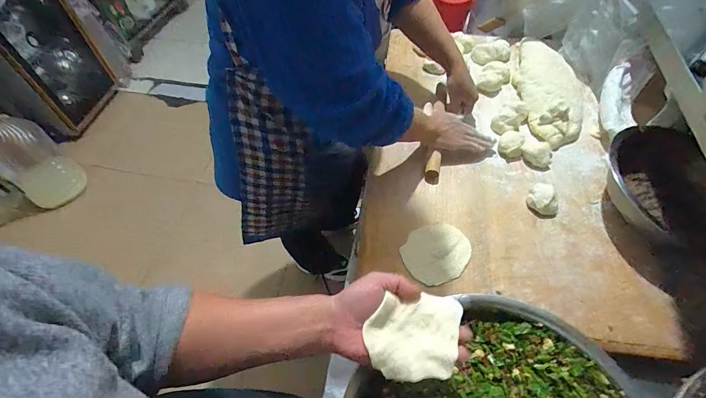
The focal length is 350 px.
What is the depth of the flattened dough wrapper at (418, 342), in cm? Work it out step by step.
Opposite edges: (361, 333), (459, 333)
Real size ~ 11.2 cm
Size in the image = 459 - 361 = 98 px
Depth = focal length * real size / size in the image = 350 * 11.2 / 98 = 40.0 cm
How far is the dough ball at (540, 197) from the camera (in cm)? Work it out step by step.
Opposite edges: (542, 182), (542, 216)
Real size ~ 6.7 cm
Size in the image = 216 - 182 = 34 px
Depth = focal length * real size / size in the image = 350 * 6.7 / 34 = 69.0 cm
